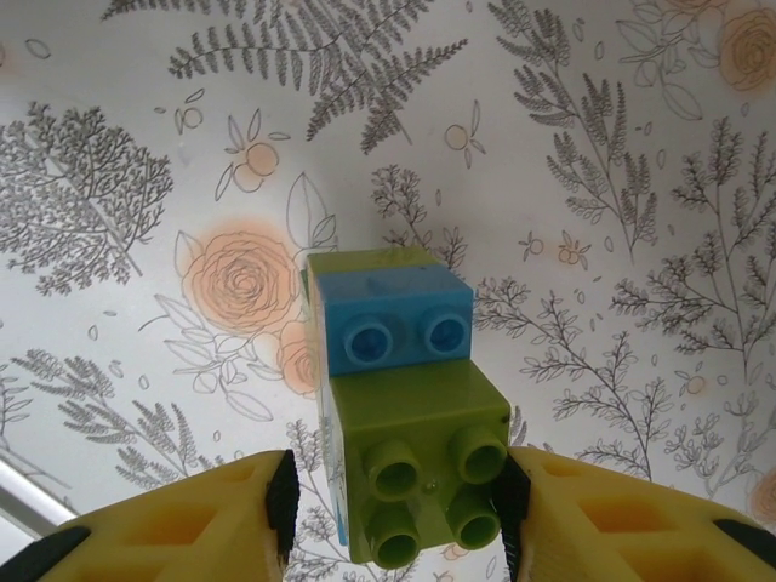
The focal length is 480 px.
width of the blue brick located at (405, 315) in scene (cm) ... 3.1
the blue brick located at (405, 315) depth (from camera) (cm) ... 9.6
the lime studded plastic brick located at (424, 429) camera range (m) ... 0.084
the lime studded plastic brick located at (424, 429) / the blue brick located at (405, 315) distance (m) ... 0.023
